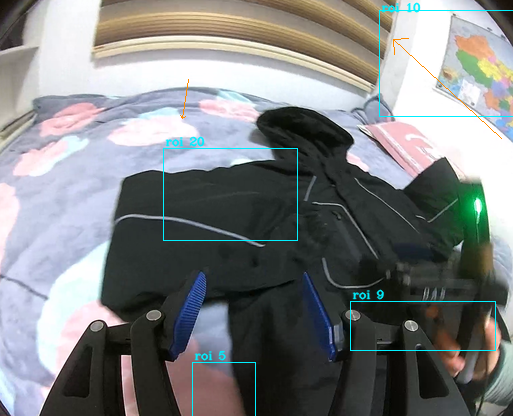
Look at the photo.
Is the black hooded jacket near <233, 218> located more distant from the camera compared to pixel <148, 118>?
nope

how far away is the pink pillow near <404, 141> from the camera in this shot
0.701 meters

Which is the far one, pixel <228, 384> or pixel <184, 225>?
pixel <184, 225>

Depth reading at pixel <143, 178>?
0.256 meters

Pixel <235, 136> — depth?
0.524 meters

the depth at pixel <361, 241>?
0.296 meters

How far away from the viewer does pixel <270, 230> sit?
0.253 meters

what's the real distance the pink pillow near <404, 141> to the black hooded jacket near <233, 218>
0.873 meters

